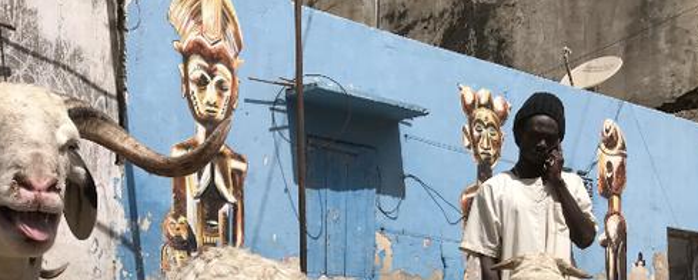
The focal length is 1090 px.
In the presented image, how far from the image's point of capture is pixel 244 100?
32.1 ft

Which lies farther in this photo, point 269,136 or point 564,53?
point 564,53

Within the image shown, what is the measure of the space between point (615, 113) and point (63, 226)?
835 cm

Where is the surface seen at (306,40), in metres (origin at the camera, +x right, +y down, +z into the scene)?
(-0.41, -0.95, 10.43)

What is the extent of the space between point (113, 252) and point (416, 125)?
4.14 metres

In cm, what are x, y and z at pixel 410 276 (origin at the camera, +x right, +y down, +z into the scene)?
(62, 140, 1119)

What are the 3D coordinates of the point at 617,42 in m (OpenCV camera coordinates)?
(3.94, -1.44, 16.26)

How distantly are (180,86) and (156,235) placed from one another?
51.8 inches

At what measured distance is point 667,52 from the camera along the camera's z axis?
15990 mm

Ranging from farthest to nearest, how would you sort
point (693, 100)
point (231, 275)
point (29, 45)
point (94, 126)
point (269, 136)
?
point (693, 100) → point (269, 136) → point (29, 45) → point (94, 126) → point (231, 275)

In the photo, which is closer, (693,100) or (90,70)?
(90,70)

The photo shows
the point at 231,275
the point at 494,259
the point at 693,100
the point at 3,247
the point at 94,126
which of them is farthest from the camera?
the point at 693,100

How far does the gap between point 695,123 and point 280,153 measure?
25.1 feet

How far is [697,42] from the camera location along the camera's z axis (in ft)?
51.5

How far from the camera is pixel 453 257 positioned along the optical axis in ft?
38.8

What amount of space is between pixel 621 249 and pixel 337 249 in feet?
16.4

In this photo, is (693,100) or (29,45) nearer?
(29,45)

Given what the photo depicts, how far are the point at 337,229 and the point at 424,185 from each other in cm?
137

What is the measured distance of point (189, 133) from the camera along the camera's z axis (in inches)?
365

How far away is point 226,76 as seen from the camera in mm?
9627

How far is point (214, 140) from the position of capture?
12.7 feet

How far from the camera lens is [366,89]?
11.0 m

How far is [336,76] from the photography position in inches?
422
